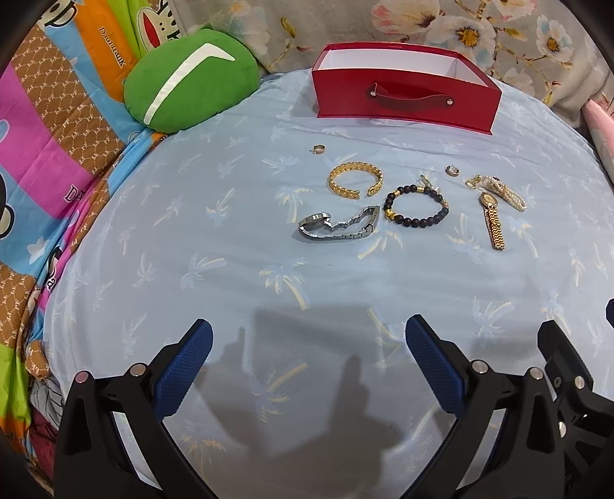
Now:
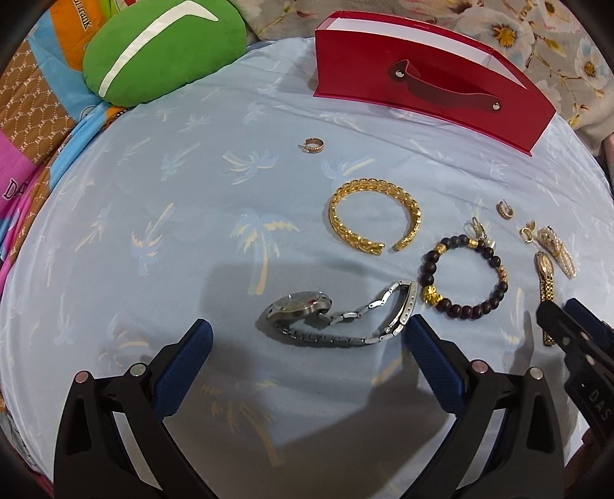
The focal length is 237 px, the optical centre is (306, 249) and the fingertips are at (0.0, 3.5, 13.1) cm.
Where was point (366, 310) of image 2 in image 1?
[352, 221]
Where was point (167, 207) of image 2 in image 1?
[229, 190]
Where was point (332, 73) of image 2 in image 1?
[327, 100]
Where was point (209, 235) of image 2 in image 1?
[261, 200]
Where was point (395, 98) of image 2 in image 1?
[373, 111]
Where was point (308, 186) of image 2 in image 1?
[317, 171]
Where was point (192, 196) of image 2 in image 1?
[245, 183]
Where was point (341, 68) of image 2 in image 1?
[333, 96]
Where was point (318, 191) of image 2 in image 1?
[322, 173]
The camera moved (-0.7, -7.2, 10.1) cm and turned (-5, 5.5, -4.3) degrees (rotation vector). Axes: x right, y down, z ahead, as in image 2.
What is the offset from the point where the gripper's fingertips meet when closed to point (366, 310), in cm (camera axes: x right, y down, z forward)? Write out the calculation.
Match in image 1: (352, 221)
Lens distortion: small
Without the rotation = (352, 221) rotated by (5, -5.5, 4.3) degrees = (332, 203)
Disparity in y = 203 - 310 = -107 px
Pixels from centre = 203 - 249 = -46 px
Depth = (focal length * move down - pixels from centre * move ahead) / disparity = (237 * (-7.2) - (-46) * 10.1) / (-107) = (-1706.4 - (-464.6)) / (-107) = -1241.8 / (-107) = 11.6 cm
Right of the camera ~ 3.1 cm
Down from the camera ~ 3.2 cm
Offset = (right, down, depth) - fingertips = (3.1, 3.2, 11.6) - (0.0, 3.5, 13.1) = (3.1, -0.3, -1.5) cm
If I closed now, would that point be between the fingertips? maybe
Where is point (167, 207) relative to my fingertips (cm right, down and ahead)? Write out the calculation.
Match in image 1: (229, 190)
Lens distortion: significant, but it mostly cancels in the depth
Without the rotation = (229, 190) rotated by (5, -5.5, 4.3) degrees = (206, 158)
Disparity in y = 158 - 207 = -49 px
Pixels from centre = 158 - 249 = -91 px
Depth = (focal length * move down - pixels from centre * move ahead) / disparity = (237 * (-7.2) - (-91) * 10.1) / (-49) = (-1706.4 - (-919.1)) / (-49) = -787.3 / (-49) = 16.1 cm
Right of the camera ~ -11.0 cm
Down from the camera ~ -3.3 cm
Offset = (right, down, depth) - fingertips = (-11.0, -3.3, 16.1) - (0.0, 3.5, 13.1) = (-11.0, -6.8, 3.0) cm
If I closed now, would that point be between the fingertips? no
